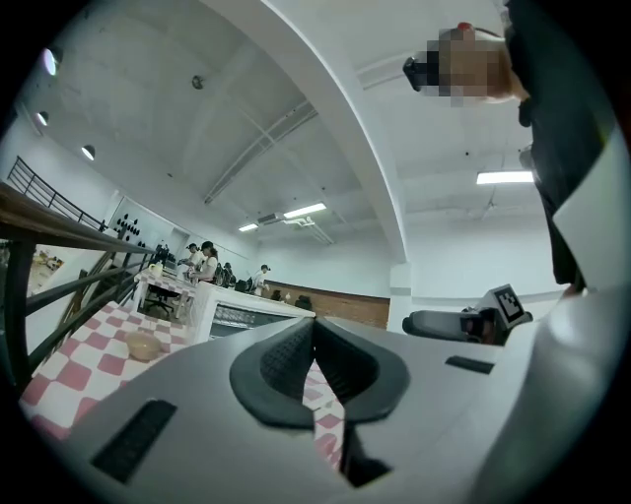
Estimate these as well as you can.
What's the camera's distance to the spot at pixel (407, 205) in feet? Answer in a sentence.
The depth of the spot at pixel (407, 205) is 9.4 feet.
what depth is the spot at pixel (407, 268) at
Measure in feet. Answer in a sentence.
The spot at pixel (407, 268) appears at a camera distance of 8.8 feet.
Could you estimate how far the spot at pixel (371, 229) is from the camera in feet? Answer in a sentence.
The spot at pixel (371, 229) has a depth from the camera of 12.4 feet.
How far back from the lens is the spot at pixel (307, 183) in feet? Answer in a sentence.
The spot at pixel (307, 183) lies at roughly 10.7 feet from the camera.
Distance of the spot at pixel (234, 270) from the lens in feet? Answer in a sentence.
The depth of the spot at pixel (234, 270) is 18.5 feet.
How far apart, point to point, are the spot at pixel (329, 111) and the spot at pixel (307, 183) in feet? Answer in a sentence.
Going straight from the spot at pixel (329, 111) to the spot at pixel (307, 183) covers 8.4 feet.
